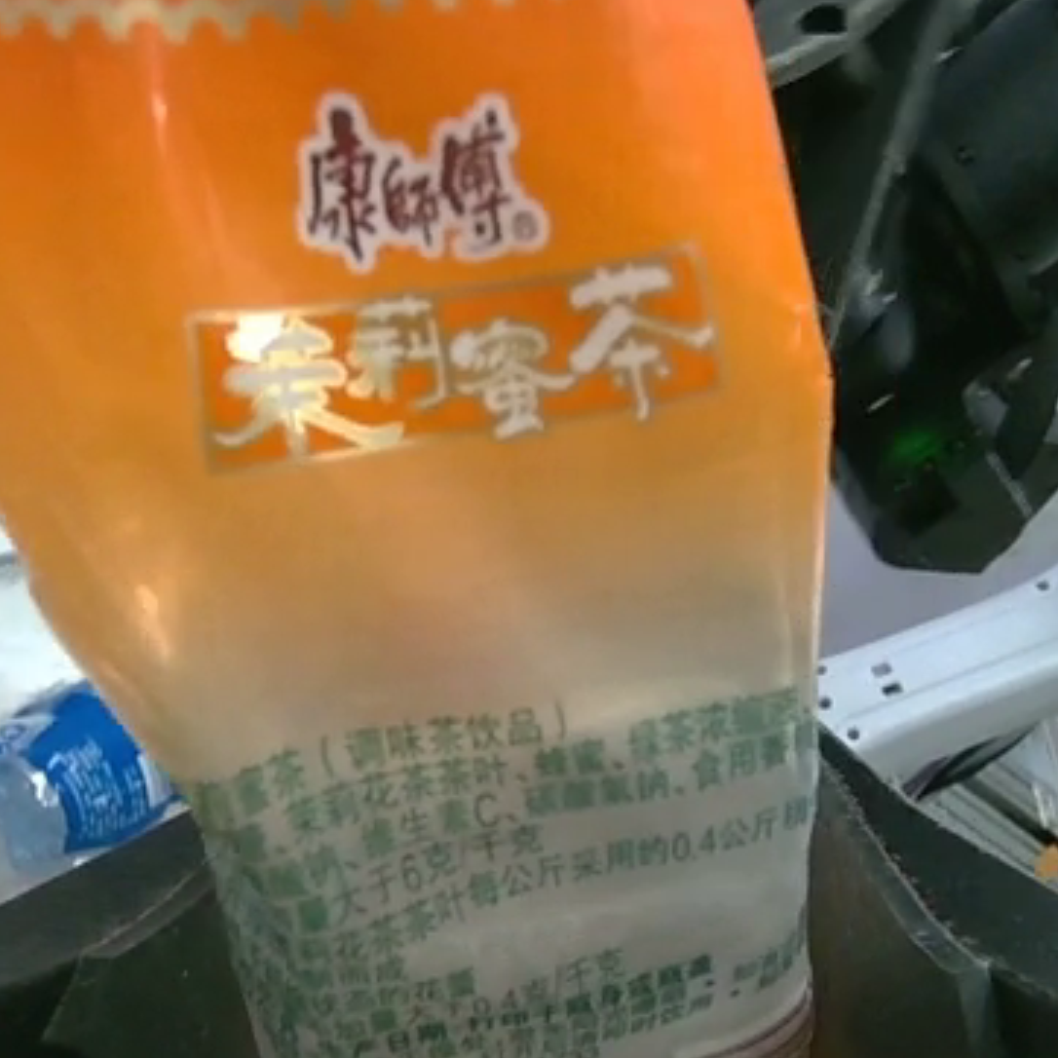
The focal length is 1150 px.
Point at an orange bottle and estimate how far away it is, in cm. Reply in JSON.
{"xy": [325, 249], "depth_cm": 6.7}
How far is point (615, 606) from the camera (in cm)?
7.9
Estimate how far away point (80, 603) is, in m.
0.070
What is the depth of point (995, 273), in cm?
27.8
